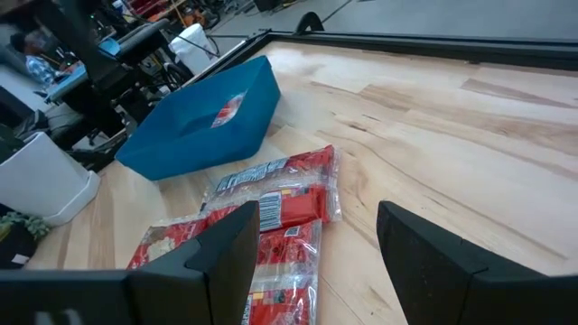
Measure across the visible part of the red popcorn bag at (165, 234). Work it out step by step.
Real size: about 8.6 cm
Endpoints: (133, 254), (197, 216)
Apparent size = sqrt((197 - 133)^2 + (254 - 216)^2) = 74 px
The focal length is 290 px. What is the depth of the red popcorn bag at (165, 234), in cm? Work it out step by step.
Distance from the camera = focal length * real size / apparent size = 290 * 8.6 / 74 = 33.7 cm
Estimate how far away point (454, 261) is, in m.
0.063
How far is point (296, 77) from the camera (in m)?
0.542
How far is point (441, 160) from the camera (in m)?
0.261
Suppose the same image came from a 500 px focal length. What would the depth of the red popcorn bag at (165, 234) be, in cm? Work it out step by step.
Distance from the camera = focal length * real size / apparent size = 500 * 8.6 / 74 = 58.1 cm
